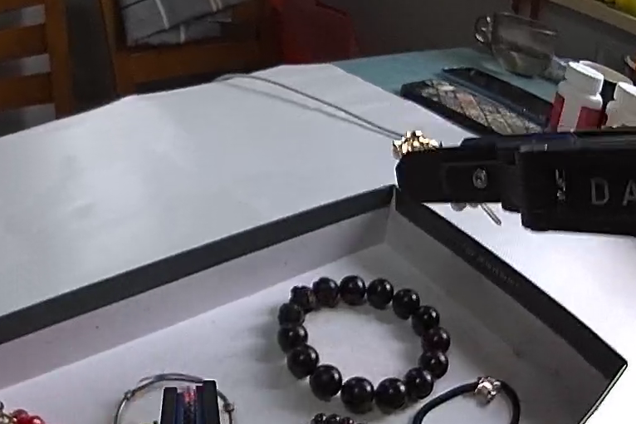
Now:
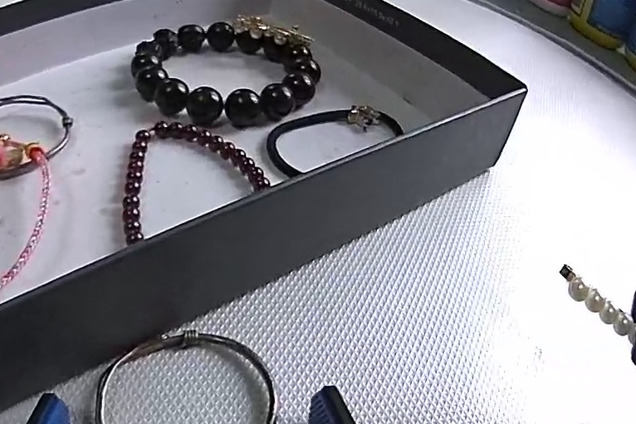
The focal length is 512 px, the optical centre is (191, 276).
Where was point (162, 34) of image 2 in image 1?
[299, 292]
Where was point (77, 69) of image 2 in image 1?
[216, 327]
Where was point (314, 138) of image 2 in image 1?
[448, 419]
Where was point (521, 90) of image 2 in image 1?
[622, 367]
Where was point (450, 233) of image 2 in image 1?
out of view
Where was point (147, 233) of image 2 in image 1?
out of view
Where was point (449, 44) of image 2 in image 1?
[564, 314]
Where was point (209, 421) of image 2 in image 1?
out of view
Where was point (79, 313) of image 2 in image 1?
out of view
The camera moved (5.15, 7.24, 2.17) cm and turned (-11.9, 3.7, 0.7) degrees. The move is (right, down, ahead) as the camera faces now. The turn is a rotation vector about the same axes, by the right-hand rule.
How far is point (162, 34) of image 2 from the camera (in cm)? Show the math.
Match in image 1: (299, 292)
Lens distortion: too large to triangulate
Estimated depth ≈ 22.7 cm
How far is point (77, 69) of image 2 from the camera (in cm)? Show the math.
Match in image 1: (216, 327)
Lens distortion: too large to triangulate
Estimated depth ≈ 23.2 cm
